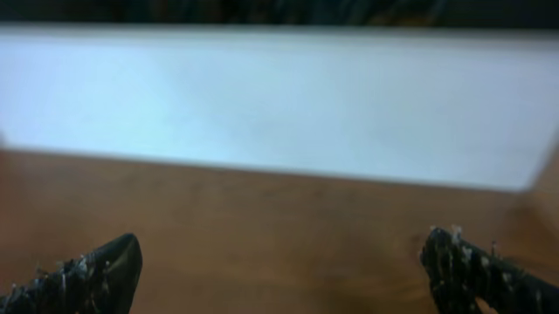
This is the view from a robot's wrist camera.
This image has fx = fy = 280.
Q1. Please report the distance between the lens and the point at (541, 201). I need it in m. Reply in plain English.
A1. The camera is separated from the point at (541, 201) by 0.698 meters.

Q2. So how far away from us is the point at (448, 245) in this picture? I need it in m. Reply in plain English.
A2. Along the camera's viewing axis, the point at (448, 245) is 0.082 meters out.

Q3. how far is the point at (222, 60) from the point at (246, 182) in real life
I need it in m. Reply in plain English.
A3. A string stretched from the point at (246, 182) to the point at (222, 60) would measure 0.324 meters.

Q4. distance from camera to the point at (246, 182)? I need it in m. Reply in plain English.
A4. From the lens, the point at (246, 182) is about 0.783 meters away.

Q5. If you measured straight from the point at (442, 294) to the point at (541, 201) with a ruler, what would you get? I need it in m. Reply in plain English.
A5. From the point at (442, 294) to the point at (541, 201) it is 0.866 meters.

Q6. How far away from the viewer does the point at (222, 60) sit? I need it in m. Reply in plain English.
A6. The camera depth at the point at (222, 60) is 0.683 meters.

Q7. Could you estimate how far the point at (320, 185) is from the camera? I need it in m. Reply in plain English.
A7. The distance from the camera to the point at (320, 185) comes out to 0.767 meters.

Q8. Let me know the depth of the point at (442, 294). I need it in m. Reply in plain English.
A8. Along the camera's viewing axis, the point at (442, 294) is 0.086 meters out.

